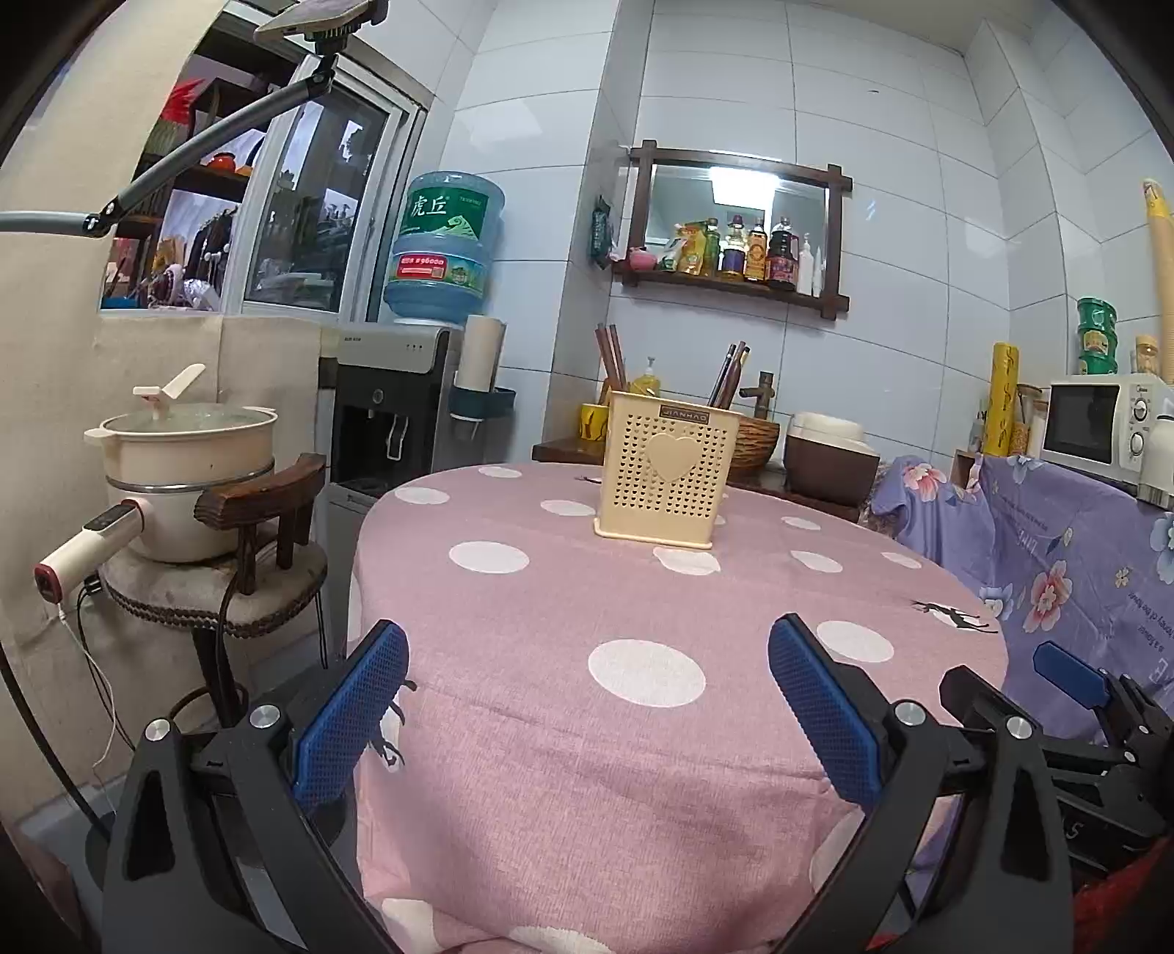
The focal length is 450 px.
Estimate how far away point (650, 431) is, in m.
0.451
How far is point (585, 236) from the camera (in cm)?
109.6
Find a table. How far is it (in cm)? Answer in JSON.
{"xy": [660, 734], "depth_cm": 19.6}
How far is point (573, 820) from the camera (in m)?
0.149
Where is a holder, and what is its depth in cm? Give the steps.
Pixel: (664, 470)
Opposite edges: (604, 463), (725, 480)
Size in the image = √((725 - 604)² + (480 - 463)²) = 122 px
True size ≈ 13.2 cm
Depth = focal length × true size / size in the image = 450 × 13.2 / 122 = 48.7 cm
